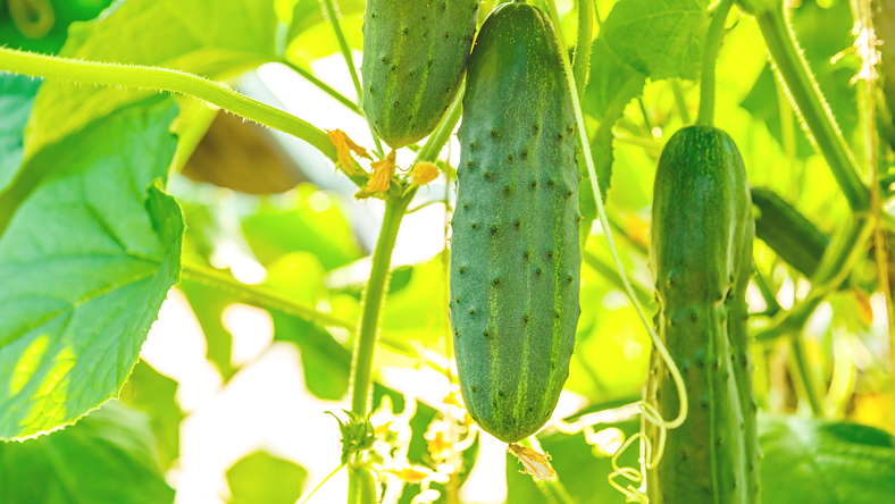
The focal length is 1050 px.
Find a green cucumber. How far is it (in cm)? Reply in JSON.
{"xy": [788, 232], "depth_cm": 34.7}
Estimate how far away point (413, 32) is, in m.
0.26
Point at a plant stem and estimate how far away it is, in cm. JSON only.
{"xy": [375, 304], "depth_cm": 30.3}
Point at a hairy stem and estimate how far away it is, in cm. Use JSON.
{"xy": [812, 105], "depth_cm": 30.7}
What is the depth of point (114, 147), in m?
0.35
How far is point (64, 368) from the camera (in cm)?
30.5
